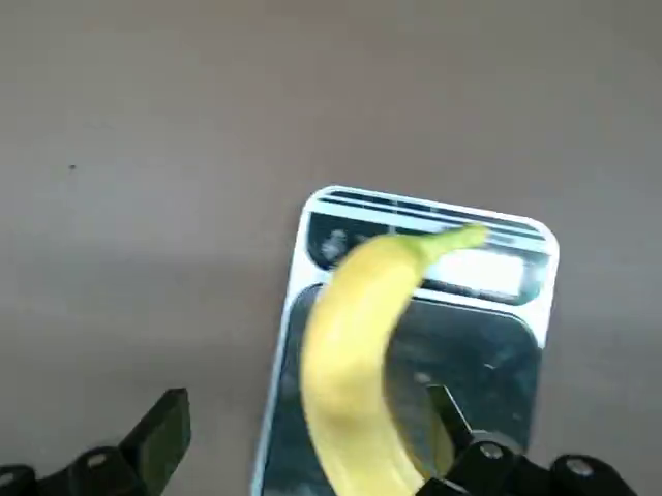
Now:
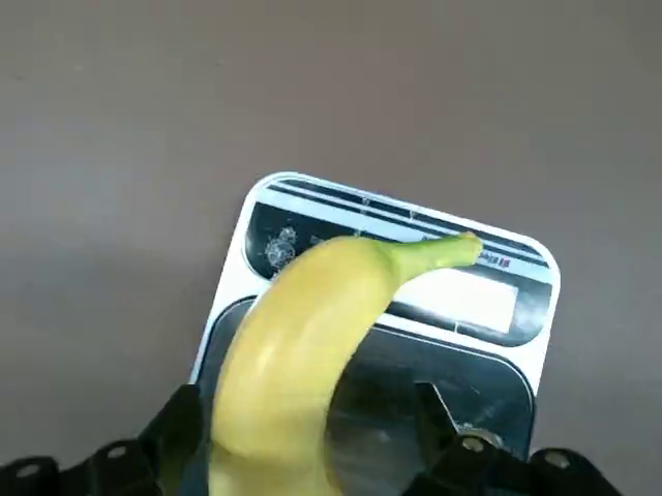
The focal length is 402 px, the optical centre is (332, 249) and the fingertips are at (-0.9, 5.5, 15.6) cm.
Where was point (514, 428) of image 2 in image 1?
[525, 366]
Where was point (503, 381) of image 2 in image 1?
[514, 332]
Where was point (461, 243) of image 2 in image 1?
[471, 231]
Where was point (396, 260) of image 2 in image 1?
[422, 250]
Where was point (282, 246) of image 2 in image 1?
[335, 244]
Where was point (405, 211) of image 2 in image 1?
[428, 207]
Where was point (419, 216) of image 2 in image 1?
[439, 210]
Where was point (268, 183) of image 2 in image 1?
[318, 196]
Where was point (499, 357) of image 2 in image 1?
[510, 314]
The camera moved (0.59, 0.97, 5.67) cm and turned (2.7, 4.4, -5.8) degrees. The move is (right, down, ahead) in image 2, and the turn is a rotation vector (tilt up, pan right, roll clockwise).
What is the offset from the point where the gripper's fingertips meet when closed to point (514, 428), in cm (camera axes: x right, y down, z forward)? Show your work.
Same point in image 1: (525, 366)
Lens distortion: small
With the camera's turn undone = (525, 366) rotated by (-2.7, -4.4, 5.8) degrees = (478, 400)
Disparity in x = 478 - 514 = -36 px
Pixels from centre = 478 - 332 = 146 px
Depth = (focal length * move right - pixels from centre * move ahead) / disparity = (402 * 0.59 - 146 * 5.67) / (-36) = (237.18 - 827.82) / (-36) = -590.64 / (-36) = 16.4 cm
Right of the camera = (x - centre x) * depth / focal length = (514 - 332) * 16.4 / 402 = 7.4 cm
Down from the camera = (y - centre y) * depth / focal length = (428 - 249) * 16.4 / 402 = 7.3 cm
Offset = (right, down, depth) - fingertips = (7.4, 7.3, 16.4) - (-0.9, 5.5, 15.6) = (8.3, 1.8, 0.8) cm
Would the fingertips close on that exact spot? no
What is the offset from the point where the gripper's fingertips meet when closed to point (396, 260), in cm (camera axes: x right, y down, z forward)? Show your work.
Same point in image 1: (422, 250)
Lens distortion: small
With the camera's turn undone = (422, 250) rotated by (-2.7, -4.4, 5.8) degrees = (389, 276)
Disparity in y = 276 - 260 = 16 px
Pixels from centre = 276 - 249 = 27 px
Depth = (focal length * move down - pixels from centre * move ahead) / disparity = (402 * 0.97 - 27 * 5.67) / 16 = (389.94 - 153.09) / 16 = 236.85 / 16 = 14.8 cm
Right of the camera = (x - centre x) * depth / focal length = (396 - 332) * 14.8 / 402 = 2.4 cm
Down from the camera = (y - centre y) * depth / focal length = (260 - 249) * 14.8 / 402 = 0.4 cm
Offset = (right, down, depth) - fingertips = (2.4, 0.4, 14.8) - (-0.9, 5.5, 15.6) = (3.3, -5.1, -0.8) cm
Would the fingertips close on that exact spot? no
